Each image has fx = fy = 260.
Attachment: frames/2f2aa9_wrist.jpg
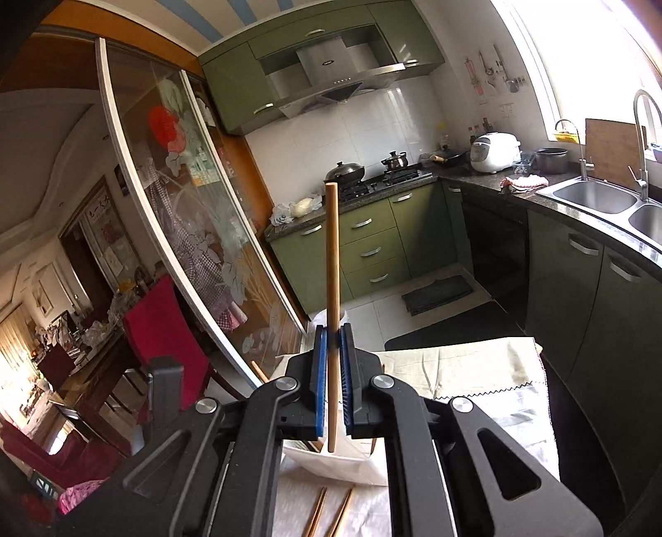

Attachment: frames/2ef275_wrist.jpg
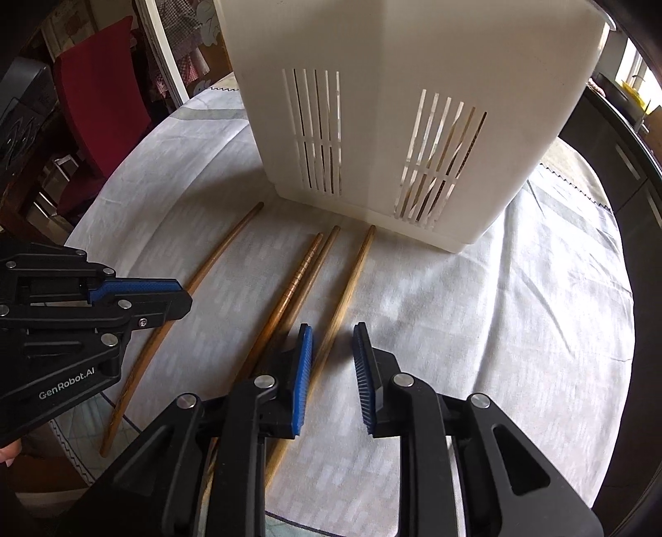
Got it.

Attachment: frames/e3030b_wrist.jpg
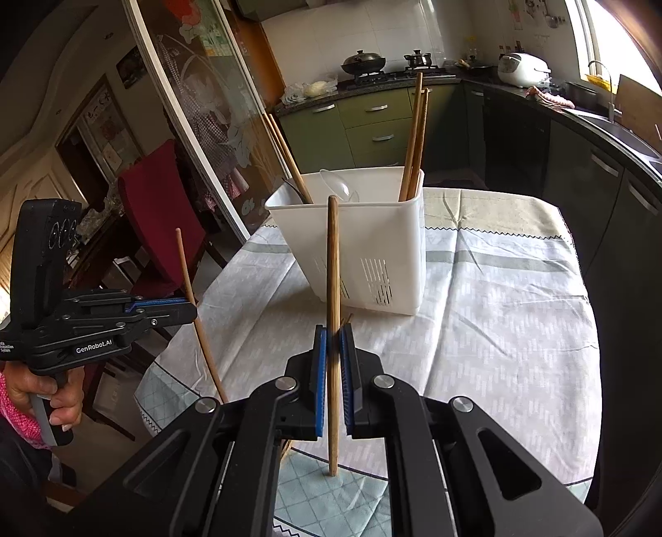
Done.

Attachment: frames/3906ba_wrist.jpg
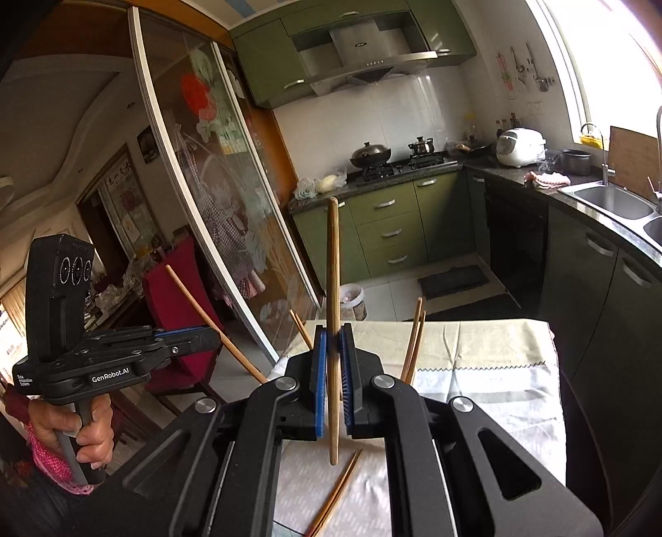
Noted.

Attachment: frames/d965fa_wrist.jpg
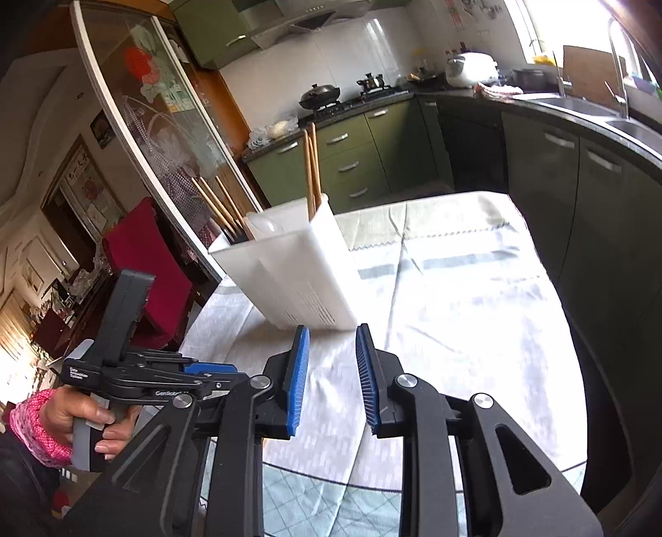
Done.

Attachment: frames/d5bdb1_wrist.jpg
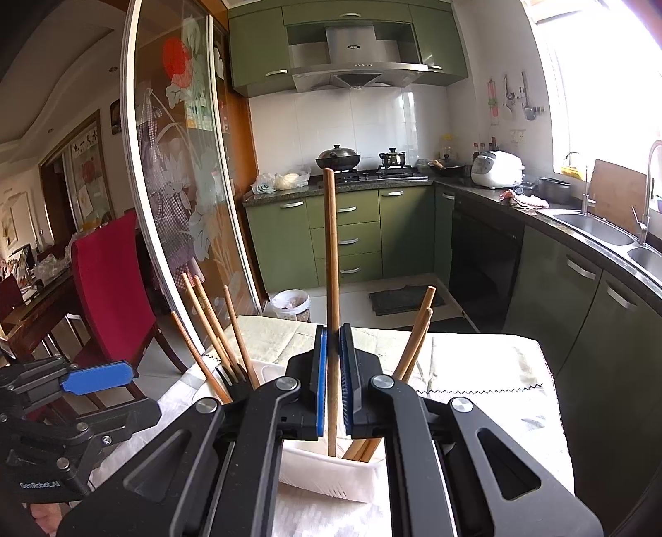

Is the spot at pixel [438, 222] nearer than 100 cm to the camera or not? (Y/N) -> N
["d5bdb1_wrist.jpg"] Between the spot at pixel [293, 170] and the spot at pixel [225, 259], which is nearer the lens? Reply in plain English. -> Closer: the spot at pixel [225, 259]
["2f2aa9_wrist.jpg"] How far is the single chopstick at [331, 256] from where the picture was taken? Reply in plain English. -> Roughly 12.3 cm.
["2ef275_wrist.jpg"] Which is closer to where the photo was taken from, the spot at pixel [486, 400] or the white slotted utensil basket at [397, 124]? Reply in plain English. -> Should be the spot at pixel [486, 400].
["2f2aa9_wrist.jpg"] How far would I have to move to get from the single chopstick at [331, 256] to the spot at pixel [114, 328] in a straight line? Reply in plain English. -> The distance is about 202.8 cm.
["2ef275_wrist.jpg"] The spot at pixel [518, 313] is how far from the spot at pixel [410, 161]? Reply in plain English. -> 11.5 cm
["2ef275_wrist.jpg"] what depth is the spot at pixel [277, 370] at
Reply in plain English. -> 8.9 cm, roughly.
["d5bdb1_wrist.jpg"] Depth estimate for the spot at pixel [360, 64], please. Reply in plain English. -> Around 125.6 cm.
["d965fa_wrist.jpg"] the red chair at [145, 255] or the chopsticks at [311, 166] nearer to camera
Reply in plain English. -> Closer: the chopsticks
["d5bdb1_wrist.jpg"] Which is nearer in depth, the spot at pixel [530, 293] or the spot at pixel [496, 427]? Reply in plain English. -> That would be the spot at pixel [496, 427].
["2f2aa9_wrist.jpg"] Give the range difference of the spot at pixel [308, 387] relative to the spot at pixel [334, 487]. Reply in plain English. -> My estimate is -21.6 cm.
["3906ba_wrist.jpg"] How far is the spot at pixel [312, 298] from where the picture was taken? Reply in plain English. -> It's 189.4 cm away.
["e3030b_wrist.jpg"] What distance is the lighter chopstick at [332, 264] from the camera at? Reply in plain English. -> Roughly 13.0 cm from the viewpoint.
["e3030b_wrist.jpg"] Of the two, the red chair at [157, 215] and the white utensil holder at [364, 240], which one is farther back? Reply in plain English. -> The red chair, I'd say.
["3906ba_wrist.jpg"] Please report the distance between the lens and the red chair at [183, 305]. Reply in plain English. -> 102.4 cm, roughly.
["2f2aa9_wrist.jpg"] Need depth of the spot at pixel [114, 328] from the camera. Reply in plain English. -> About 134.2 cm.
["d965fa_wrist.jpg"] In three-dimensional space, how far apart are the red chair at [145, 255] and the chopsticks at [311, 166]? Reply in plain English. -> Approximately 110.3 cm.
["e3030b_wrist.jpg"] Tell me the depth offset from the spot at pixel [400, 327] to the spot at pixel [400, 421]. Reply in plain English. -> Looks like -21.9 cm.
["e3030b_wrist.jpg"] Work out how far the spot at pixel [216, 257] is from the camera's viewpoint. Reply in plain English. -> Maybe 140.8 cm.
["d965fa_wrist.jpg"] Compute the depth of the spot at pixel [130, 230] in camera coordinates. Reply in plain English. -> It's roughly 83.8 cm from the lens.
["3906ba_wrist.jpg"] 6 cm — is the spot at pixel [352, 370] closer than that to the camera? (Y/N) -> N
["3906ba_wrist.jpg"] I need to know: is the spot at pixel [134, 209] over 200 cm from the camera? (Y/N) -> Y
